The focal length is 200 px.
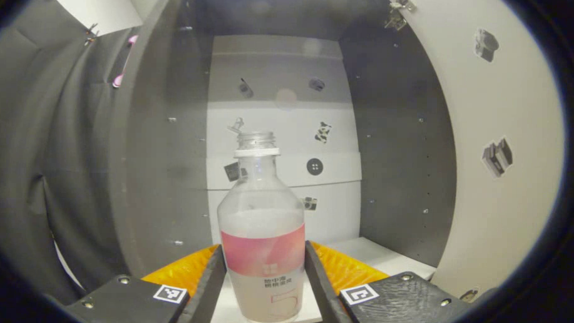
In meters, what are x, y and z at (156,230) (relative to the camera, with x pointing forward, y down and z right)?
(0.151, 0.079, -0.122)

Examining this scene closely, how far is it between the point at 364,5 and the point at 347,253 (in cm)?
64.3

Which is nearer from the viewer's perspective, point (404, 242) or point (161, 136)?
point (161, 136)

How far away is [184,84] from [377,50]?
1.324 ft

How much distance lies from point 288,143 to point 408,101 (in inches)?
11.20

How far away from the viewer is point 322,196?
471 mm

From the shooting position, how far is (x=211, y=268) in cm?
10.3

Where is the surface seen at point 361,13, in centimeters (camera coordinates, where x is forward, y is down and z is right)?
(34.0, -40.6, 20.3)

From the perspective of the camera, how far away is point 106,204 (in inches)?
19.18

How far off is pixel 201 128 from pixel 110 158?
11.42 inches

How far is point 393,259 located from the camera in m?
0.310

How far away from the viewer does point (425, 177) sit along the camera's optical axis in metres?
0.279

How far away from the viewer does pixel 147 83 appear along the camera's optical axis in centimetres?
13.8

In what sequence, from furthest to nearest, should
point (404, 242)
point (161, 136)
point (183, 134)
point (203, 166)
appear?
point (203, 166) > point (404, 242) > point (183, 134) > point (161, 136)

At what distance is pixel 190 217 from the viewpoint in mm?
271

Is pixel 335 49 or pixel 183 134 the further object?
pixel 335 49

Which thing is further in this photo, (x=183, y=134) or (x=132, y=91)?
(x=183, y=134)

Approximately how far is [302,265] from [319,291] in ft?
0.127

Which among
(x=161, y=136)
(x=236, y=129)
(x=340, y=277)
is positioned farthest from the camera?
(x=236, y=129)

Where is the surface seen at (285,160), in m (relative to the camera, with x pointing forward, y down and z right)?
(0.461, -0.002, -0.003)

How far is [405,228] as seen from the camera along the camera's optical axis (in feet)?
1.050

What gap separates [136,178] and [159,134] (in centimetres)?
6.9

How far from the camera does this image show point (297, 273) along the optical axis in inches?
4.79
